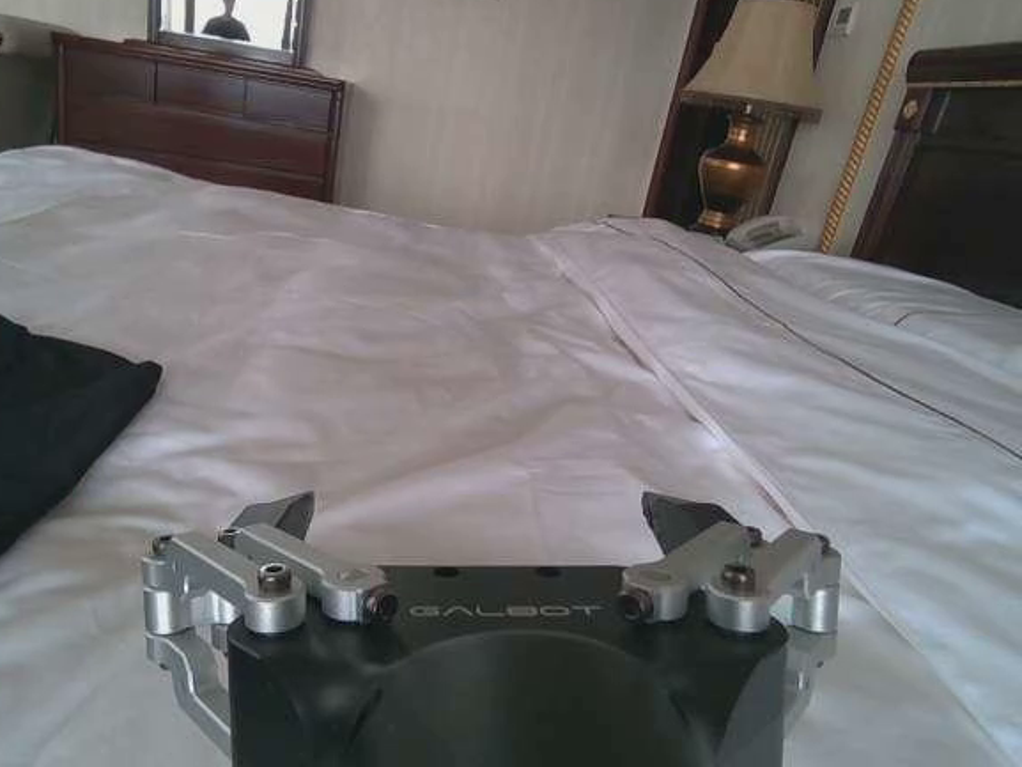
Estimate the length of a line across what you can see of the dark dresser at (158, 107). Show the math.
Real span: about 114.1 cm
Opposite edges: (58, 90), (338, 139)
Span in pixels = sqrt((338 - 58)^2 + (139 - 90)^2) = 284 px
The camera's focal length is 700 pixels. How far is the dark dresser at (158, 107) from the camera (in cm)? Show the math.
Distance = focal length * real span / span in pixels = 700 * 114.1 / 284 = 281.2 cm
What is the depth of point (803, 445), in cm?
59.0
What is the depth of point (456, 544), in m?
0.46
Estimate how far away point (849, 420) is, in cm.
60.9
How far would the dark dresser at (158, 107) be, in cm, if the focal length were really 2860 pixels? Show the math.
Distance = focal length * real span / span in pixels = 2860 * 114.1 / 284 = 1149.0 cm
